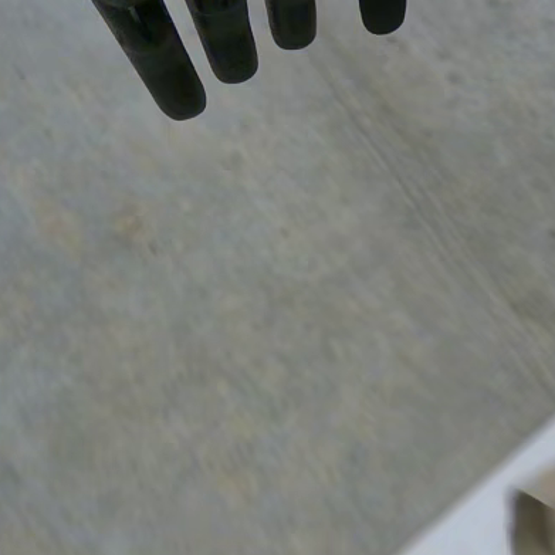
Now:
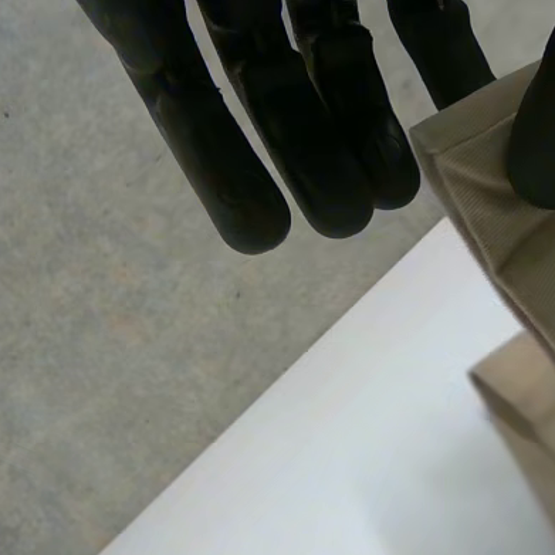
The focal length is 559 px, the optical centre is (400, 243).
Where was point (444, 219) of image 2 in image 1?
out of view
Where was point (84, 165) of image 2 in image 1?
[215, 304]
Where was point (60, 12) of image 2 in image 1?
[216, 155]
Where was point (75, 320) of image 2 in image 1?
[181, 469]
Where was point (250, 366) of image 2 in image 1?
[357, 546]
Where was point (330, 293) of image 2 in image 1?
[454, 465]
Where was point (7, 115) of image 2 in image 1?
[153, 251]
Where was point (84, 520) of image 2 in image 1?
out of view
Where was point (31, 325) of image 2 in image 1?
[137, 471]
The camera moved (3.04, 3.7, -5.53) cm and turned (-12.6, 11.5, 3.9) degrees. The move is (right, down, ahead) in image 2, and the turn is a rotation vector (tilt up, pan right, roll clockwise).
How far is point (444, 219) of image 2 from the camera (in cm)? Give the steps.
In image 1: out of view, so can't triangulate
Depth ≈ 68.1 cm
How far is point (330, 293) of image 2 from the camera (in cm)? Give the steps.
In image 1: (454, 465)
Lens distortion: small
Without the rotation = (454, 465) rotated by (12.6, -11.5, -3.9) degrees = (351, 332)
Disparity in y = 332 − 293 = 39 px
Pixels from centre = 332 − 243 = 89 px
Depth = (focal length × move down − pixels from centre × move ahead) ÷ disparity = (559 × 3.7 − 89 × (-5.53)) ÷ 39 = (2068.3 − (-492.17)) ÷ 39 = 2560.47 ÷ 39 = 65.7 cm
